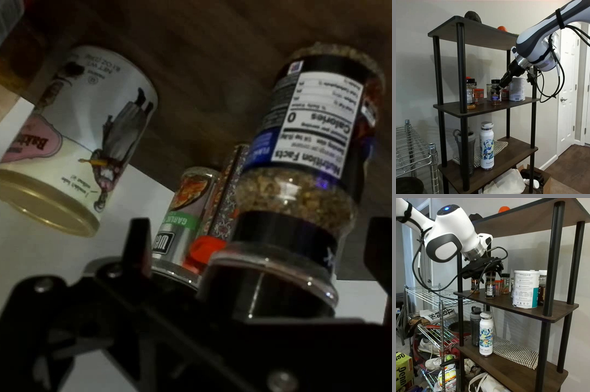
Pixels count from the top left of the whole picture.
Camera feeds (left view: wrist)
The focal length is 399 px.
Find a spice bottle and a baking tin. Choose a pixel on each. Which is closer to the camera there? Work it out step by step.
Spice bottle: pixel (308, 130), depth ≈ 16.3 cm
Baking tin: pixel (80, 130), depth ≈ 22.0 cm
Compare the depths: 16.3 < 22.0
Answer: spice bottle
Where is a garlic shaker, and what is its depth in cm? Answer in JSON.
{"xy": [184, 210], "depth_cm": 31.3}
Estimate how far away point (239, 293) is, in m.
0.145
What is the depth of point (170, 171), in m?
0.367
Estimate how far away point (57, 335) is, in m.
0.096
